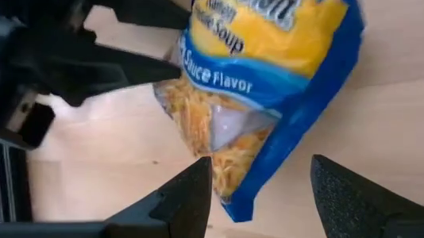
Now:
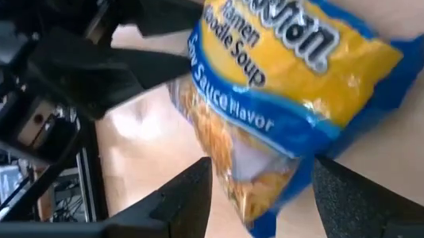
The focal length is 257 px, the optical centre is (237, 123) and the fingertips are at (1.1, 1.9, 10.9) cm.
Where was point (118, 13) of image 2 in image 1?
out of view
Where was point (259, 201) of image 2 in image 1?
[235, 168]
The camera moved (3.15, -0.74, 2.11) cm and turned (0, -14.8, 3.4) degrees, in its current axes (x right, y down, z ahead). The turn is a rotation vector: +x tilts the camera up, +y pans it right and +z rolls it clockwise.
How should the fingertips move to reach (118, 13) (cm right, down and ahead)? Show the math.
Same point in image 1: out of view, so can't triangulate
Estimated depth ≈ 21.0 cm
Right of the camera = (x - centre x) * depth / focal length = (118 - 237) * 21.0 / 257 = -9.7 cm
Down from the camera = (y - centre y) * depth / focal length = (13 - 123) * 21.0 / 257 = -9.0 cm
Offset = (right, down, depth) - fingertips = (-9.7, -9.0, 21.0) - (1.1, 1.9, 10.9) = (-10.8, -10.9, 10.1) cm
Between the fingers? no
